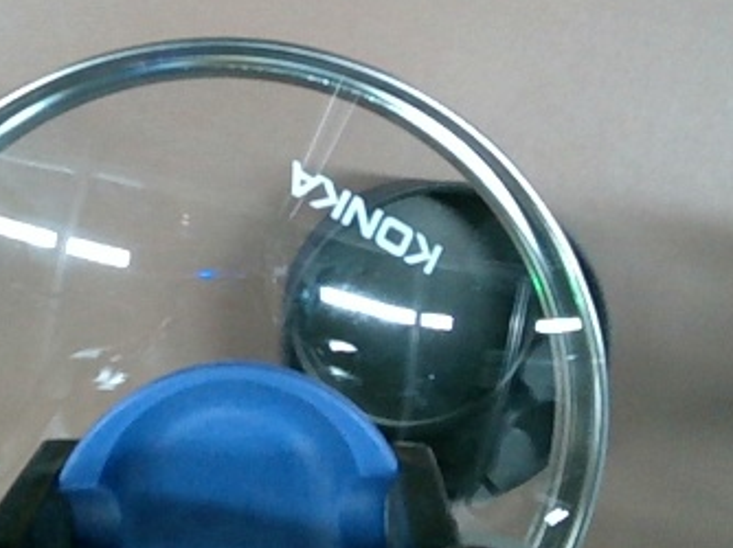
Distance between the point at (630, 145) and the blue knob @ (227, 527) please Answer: 436 mm
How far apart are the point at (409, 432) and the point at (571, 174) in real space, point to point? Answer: 328 mm
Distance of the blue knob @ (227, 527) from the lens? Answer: 138 mm
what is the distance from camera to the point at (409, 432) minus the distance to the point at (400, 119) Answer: 38 mm
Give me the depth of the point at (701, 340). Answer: 544 mm
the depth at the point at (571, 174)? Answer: 515 mm
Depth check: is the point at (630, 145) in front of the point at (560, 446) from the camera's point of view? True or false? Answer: False
